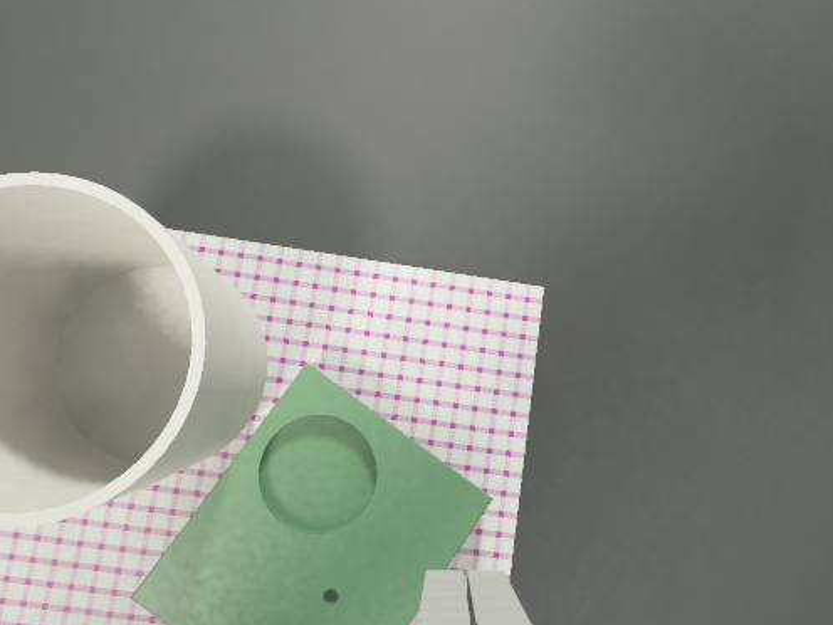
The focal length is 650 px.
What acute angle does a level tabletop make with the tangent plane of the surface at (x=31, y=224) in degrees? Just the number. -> 90
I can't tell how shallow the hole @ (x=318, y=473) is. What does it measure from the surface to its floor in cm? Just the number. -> 0.7
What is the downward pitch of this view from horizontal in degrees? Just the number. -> 82
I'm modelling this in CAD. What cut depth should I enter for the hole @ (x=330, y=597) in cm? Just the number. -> 0.4
